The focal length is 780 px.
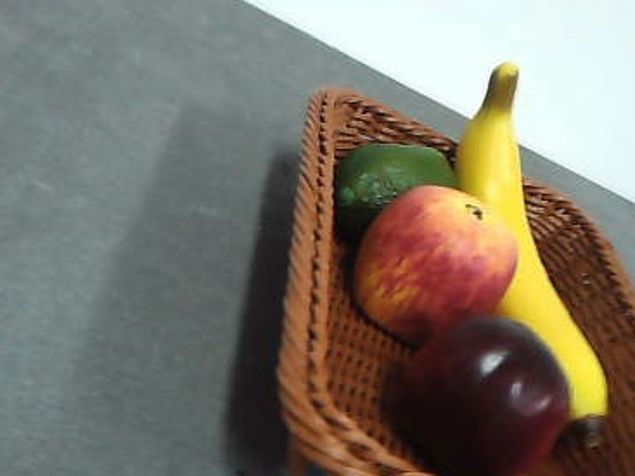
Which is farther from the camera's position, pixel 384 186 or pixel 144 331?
pixel 384 186

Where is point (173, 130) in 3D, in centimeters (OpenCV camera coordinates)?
(-8.2, -6.1, 45.4)

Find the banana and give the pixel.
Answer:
(528, 250)

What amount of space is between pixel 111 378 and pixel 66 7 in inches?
12.49

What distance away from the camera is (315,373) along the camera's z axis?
23.4cm

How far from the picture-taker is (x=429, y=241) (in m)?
0.34

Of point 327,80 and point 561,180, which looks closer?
point 327,80

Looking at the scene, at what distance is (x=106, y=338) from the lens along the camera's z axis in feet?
0.97

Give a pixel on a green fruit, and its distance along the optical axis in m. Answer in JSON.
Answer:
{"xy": [386, 179], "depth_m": 0.396}

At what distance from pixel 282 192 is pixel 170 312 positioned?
0.15m

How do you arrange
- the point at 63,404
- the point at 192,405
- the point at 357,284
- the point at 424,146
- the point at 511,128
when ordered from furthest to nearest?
1. the point at 424,146
2. the point at 511,128
3. the point at 357,284
4. the point at 192,405
5. the point at 63,404

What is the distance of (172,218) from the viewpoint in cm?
38.1

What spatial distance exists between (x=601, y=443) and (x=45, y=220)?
10.41 inches

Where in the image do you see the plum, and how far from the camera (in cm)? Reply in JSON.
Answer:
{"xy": [488, 397], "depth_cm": 28.1}

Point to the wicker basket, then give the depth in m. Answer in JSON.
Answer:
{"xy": [331, 407], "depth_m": 0.226}

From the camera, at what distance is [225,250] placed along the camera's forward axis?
0.38 m

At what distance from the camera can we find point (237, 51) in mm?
602

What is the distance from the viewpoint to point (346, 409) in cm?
31.6

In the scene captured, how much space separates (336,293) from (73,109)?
17.1 cm

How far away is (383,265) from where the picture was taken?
35.1cm

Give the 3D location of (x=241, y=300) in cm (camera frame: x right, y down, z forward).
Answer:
(-3.5, 2.8, 35.5)

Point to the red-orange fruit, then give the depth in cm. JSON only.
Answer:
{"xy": [431, 260], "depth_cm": 33.7}
